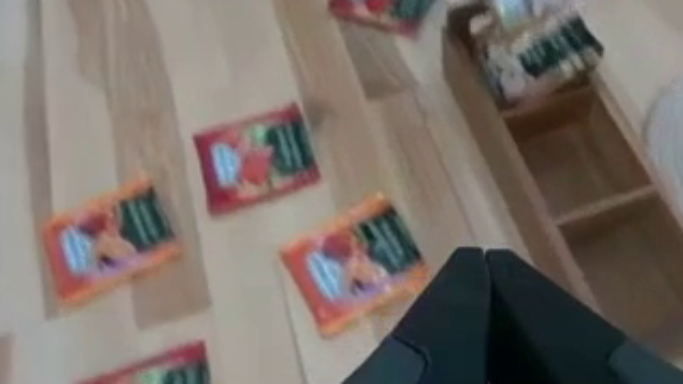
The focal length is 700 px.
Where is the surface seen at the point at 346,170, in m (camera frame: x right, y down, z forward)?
(0.005, -0.015, 0.465)

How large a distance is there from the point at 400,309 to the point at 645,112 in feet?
0.710

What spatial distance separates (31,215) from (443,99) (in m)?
0.285

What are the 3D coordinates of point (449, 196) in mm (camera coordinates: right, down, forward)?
(70, 2, 444)

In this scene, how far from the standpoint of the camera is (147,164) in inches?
19.20

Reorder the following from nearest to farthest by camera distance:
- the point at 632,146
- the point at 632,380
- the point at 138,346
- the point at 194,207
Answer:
the point at 632,380 < the point at 632,146 < the point at 138,346 < the point at 194,207

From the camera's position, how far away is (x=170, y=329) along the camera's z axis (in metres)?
0.426

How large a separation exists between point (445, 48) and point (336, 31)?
105mm

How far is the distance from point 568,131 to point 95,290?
31.3 centimetres

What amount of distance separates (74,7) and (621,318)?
1.551 ft

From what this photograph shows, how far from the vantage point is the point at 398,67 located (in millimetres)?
502

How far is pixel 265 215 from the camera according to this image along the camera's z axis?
0.456 m

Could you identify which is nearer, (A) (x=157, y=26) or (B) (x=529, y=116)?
(B) (x=529, y=116)

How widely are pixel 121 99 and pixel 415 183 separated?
0.739 ft

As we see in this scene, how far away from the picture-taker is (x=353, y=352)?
0.403m

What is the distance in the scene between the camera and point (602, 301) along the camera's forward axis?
390 millimetres

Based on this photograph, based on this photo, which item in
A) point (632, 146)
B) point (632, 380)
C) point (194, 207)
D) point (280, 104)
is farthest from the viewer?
point (280, 104)

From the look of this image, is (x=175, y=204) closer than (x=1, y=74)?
Yes

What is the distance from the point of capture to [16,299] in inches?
17.73

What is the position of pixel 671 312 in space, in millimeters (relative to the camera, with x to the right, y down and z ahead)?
(186, 68, 380)

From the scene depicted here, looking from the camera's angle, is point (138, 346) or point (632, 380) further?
point (138, 346)

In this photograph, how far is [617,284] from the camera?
1.291ft

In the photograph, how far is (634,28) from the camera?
49.3 centimetres
